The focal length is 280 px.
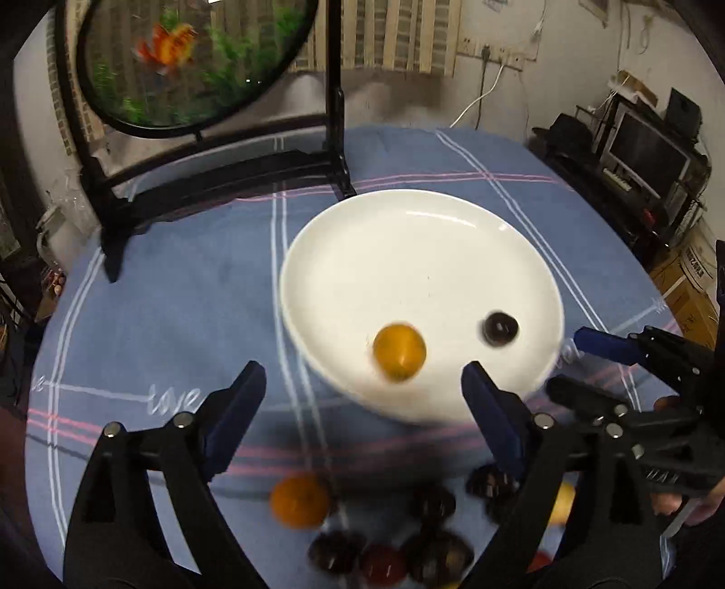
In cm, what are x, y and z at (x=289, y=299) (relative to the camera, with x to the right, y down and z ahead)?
(-5.6, 0.9, 20.7)

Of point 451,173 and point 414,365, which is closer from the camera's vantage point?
point 414,365

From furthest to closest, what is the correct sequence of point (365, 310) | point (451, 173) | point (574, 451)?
point (451, 173), point (365, 310), point (574, 451)

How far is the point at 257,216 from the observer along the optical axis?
0.32 meters

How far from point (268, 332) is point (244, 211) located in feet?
0.61

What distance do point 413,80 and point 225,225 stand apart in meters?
0.88

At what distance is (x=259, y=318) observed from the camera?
0.737ft

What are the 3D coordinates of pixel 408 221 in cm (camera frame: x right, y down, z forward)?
(4.9, -7.2, 29.4)

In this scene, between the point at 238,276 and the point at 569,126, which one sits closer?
the point at 238,276

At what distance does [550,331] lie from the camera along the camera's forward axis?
20.6 cm

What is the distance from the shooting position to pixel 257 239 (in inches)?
11.53

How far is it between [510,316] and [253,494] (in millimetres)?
237

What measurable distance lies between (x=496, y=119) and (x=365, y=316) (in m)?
1.16

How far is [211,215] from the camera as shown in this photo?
0.32 metres

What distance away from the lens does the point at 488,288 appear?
25.4 cm

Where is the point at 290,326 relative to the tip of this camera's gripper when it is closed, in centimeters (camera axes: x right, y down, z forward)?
(-5.0, -0.8, 5.9)

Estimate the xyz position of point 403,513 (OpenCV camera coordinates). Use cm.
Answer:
(2.7, 14.9, 13.8)

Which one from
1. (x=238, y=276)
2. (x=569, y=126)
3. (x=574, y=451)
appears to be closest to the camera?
(x=574, y=451)

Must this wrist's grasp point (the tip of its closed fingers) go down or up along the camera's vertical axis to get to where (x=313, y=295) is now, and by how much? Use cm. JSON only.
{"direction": "up", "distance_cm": 2.8}

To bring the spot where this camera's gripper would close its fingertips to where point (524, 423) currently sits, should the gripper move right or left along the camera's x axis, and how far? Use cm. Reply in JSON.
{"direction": "right", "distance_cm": 5.1}

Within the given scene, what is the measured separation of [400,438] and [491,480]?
7.2cm

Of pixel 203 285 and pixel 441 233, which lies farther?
pixel 441 233

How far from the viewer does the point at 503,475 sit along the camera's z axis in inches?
5.33

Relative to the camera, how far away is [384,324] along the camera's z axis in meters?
0.23

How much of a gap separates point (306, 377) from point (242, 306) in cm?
8.9

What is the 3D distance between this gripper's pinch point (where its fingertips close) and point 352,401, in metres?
0.07

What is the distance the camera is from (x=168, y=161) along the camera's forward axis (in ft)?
0.81
